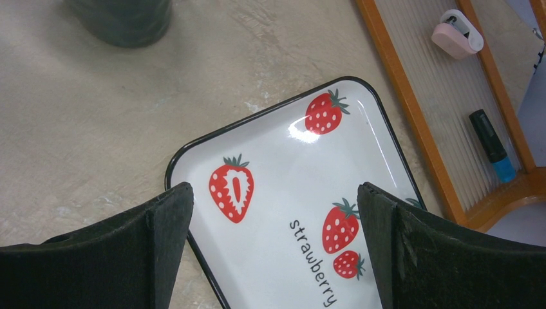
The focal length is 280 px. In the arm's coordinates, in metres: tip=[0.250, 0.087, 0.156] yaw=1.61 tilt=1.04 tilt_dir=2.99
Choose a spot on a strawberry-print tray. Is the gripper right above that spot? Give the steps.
Strawberry-print tray: pixel (275, 170)
Where the gripper would land: (233, 189)
Gap right in the picture ≈ 0.047 m
Gap up in the picture ≈ 0.020 m
Picture right, in the arm's axes = (cos(yaw), sin(yaw)) = (cos(1.61), sin(1.61)) = (-0.039, 0.999)
Picture up, in the arm's axes = (-sin(yaw), cos(yaw)) = (-0.999, -0.039)
Move = gap right × picture right + gap up × picture up = 0.047 × (-0.039, 0.999) + 0.020 × (-0.999, -0.039) = (-0.022, 0.046) m
Target = tip + move = (0.250, 0.087) + (-0.022, 0.046) = (0.228, 0.133) m
Distance to move = √((-0.022)² + 0.046²) = 0.051 m
Lined up (within 0.02 m)? 0.051 ≥ 0.02, so no
